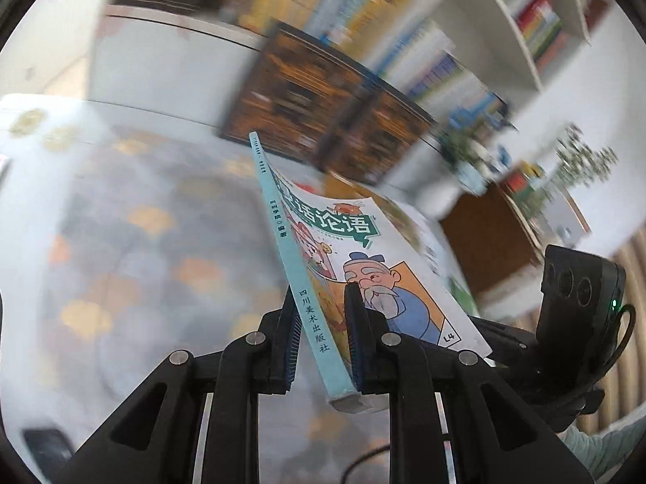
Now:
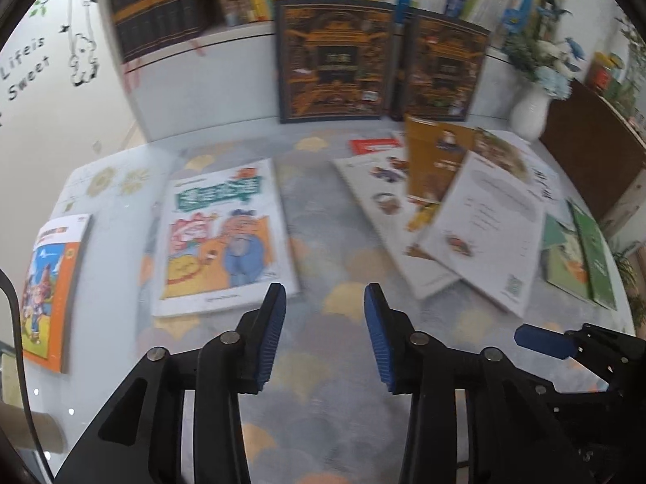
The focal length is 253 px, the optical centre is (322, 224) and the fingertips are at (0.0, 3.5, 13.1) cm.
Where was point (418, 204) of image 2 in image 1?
[325, 252]
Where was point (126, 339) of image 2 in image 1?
[28, 327]
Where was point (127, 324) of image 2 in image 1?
[30, 310]
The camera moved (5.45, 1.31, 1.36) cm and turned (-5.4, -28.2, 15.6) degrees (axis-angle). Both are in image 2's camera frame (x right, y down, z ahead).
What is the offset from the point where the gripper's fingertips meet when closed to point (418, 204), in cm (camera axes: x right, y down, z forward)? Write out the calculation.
Same point in image 1: (325, 252)
Lens distortion: too large to triangulate
Estimated depth ≈ 30.8 cm
Right of the camera ≈ 12.4 cm
Down from the camera ≈ -2.6 cm
Offset = (right, down, depth) - fingertips = (12.4, -2.6, 30.8) - (0.0, 3.5, 13.1) = (12.4, -6.1, 17.7) cm
Would closing now pinch that exact spot? no
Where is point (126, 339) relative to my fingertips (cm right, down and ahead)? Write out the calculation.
Same point in image 1: (28, 327)
Lens distortion: too large to triangulate
Estimated depth ≈ 20.4 cm
Right of the camera ≈ -22.7 cm
Down from the camera ≈ 13.3 cm
Offset = (right, down, depth) - fingertips = (-22.7, 13.3, 20.4) - (0.0, 3.5, 13.1) = (-22.7, 9.8, 7.3) cm
Would closing now pinch that exact spot? no
